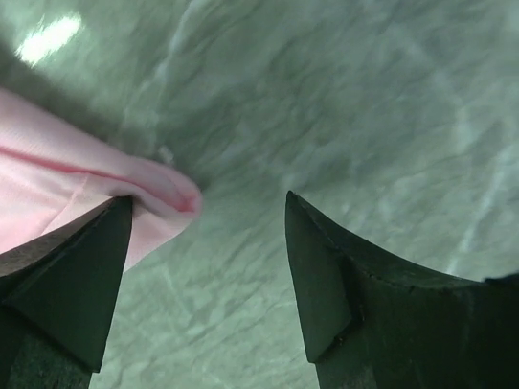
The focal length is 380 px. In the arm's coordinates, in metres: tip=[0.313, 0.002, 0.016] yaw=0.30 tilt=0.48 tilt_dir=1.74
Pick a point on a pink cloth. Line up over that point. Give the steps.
Pink cloth: pixel (0, 172)
Going straight down, the gripper lands at: (206, 195)
Offset right in the picture ≈ -0.076 m
Offset up in the picture ≈ 0.016 m
Picture right, in the arm's axes = (cos(yaw), sin(yaw)) = (cos(0.30), sin(0.30)) = (0.955, 0.296)
Picture up, in the arm's axes = (-sin(yaw), cos(yaw)) = (-0.296, 0.955)
Move = offset right × picture right + offset up × picture up = -0.076 × (0.955, 0.296) + 0.016 × (-0.296, 0.955) = (-0.077, -0.007) m
Goal = tip + move = (0.313, 0.002) + (-0.077, -0.007) = (0.236, -0.005) m
Distance to move = √((-0.077)² + (-0.007)²) = 0.077 m
Already lined up (within 0.02 m)? 0.077 ≥ 0.02, so no
